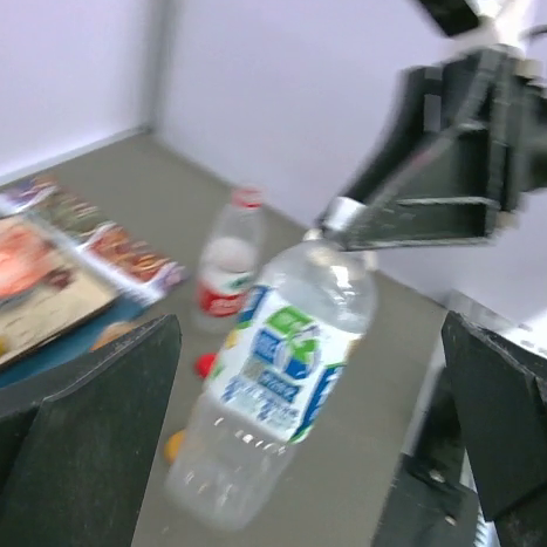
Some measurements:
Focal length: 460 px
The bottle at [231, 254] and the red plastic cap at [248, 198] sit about 7cm from each other.
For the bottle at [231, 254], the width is 6cm.
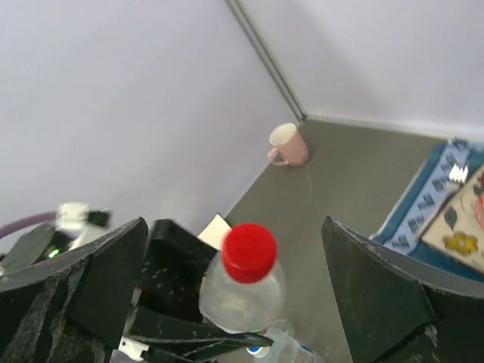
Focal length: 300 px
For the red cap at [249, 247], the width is 3cm.
